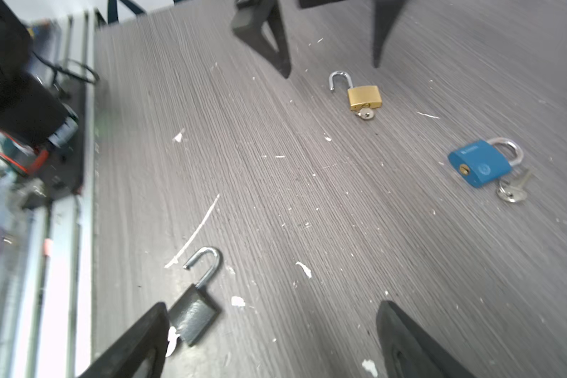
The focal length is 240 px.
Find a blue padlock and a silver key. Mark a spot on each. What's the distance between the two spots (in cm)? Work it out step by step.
Blue padlock: pixel (478, 161), depth ~ 22.4 cm
Silver key: pixel (511, 192), depth ~ 21.5 cm
Offset in the image plane ~ 3.5 cm
Depth offset = 22.4 - 21.5 = 0.9 cm
Distance = sqrt(offset in the image plane**2 + depth offset**2) = sqrt(3.5**2 + 0.9**2) = 3.6 cm
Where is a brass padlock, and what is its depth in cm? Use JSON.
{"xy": [363, 96], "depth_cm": 28.3}
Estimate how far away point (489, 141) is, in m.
0.25
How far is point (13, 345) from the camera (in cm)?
19.5
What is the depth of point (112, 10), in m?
0.49
